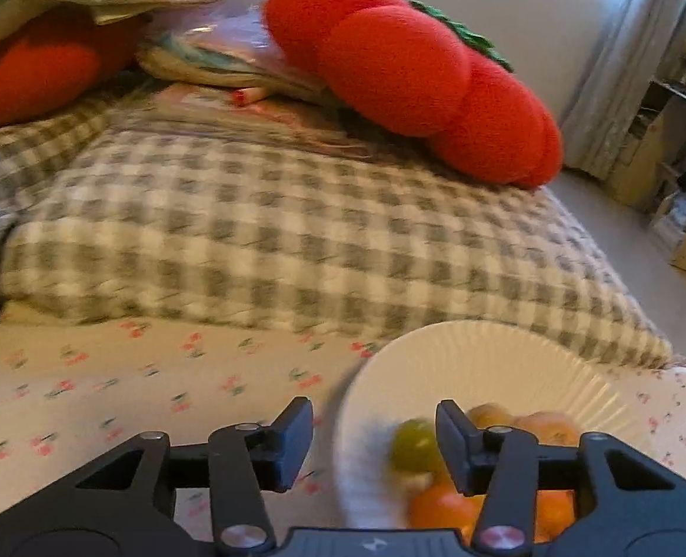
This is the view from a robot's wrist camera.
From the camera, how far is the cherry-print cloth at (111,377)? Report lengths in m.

Roughly 0.235 m from the viewpoint.

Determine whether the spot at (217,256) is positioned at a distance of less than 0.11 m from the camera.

No

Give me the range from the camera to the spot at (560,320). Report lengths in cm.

I'd say 32.5 cm.

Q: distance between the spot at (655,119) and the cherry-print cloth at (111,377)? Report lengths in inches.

It comes to 96.3 in.

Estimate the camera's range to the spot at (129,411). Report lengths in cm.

The spot at (129,411) sits about 22.2 cm away.

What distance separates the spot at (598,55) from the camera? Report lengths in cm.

About 184.4 cm from the camera.

